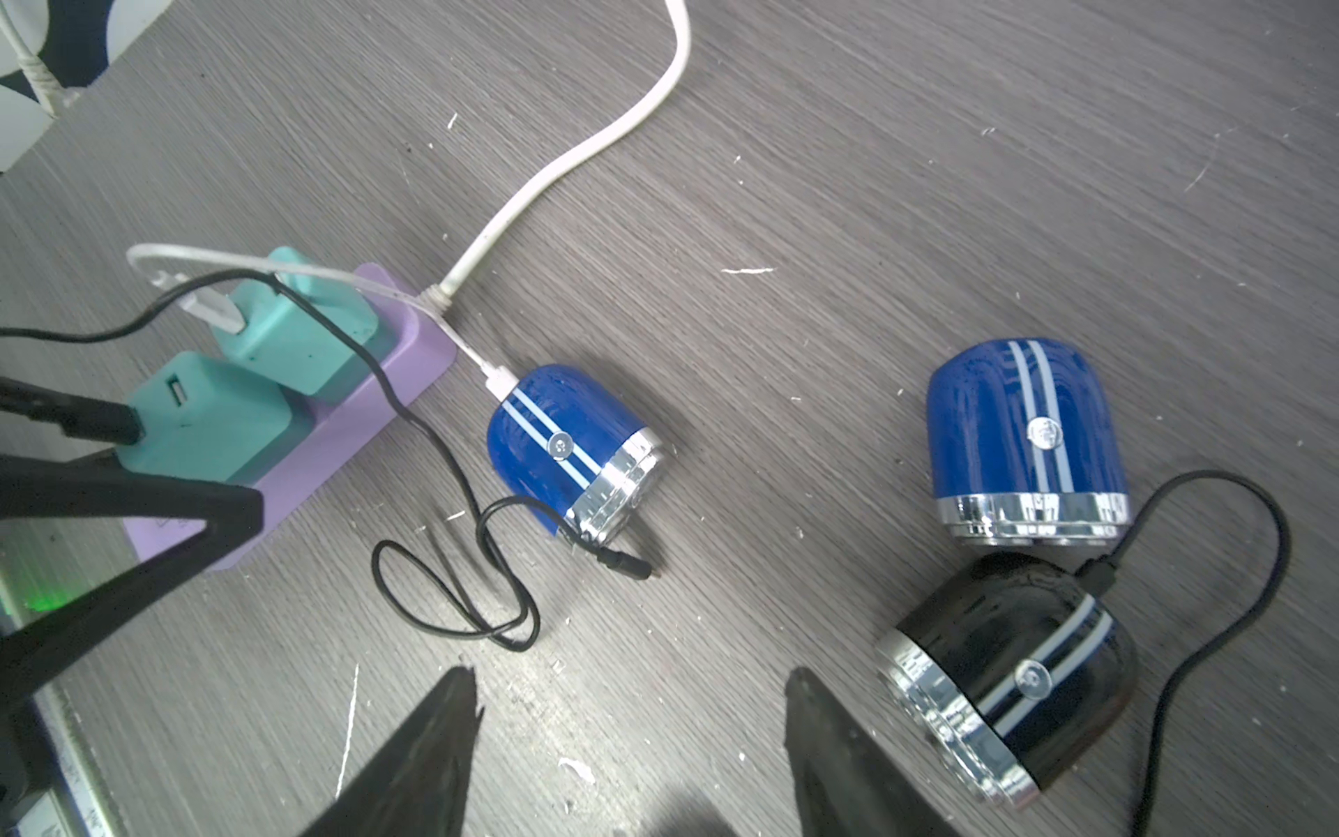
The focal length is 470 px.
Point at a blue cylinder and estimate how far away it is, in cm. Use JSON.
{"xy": [1025, 457], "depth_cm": 15.7}
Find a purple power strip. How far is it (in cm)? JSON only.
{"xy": [420, 356], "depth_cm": 21.2}
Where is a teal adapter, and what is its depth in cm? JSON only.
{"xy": [220, 420], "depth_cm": 16.6}
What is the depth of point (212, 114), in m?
0.296
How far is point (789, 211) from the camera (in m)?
0.223
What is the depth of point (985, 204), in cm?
20.9
